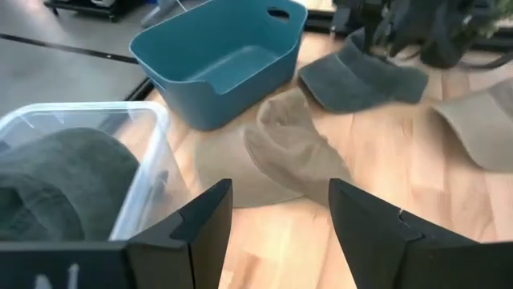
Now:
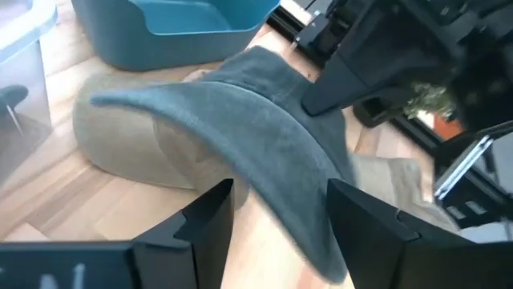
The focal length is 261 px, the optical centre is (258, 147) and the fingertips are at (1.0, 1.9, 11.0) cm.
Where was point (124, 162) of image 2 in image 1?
[248, 196]
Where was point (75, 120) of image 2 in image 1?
[201, 179]
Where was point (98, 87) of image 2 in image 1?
[204, 150]
